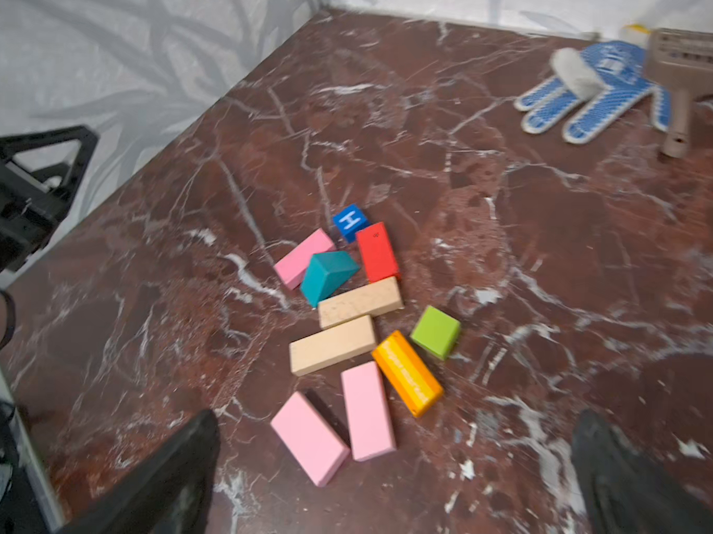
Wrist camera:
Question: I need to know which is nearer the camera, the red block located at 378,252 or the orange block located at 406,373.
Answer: The orange block is nearer.

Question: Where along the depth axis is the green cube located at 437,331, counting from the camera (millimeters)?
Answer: Approximately 293 mm.

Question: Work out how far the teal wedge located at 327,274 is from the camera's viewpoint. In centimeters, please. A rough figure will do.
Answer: 33 cm or so.

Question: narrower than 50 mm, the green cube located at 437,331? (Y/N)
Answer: Y

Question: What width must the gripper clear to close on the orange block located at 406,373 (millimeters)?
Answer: 30 mm

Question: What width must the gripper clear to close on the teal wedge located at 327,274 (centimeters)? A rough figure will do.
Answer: Approximately 4 cm.

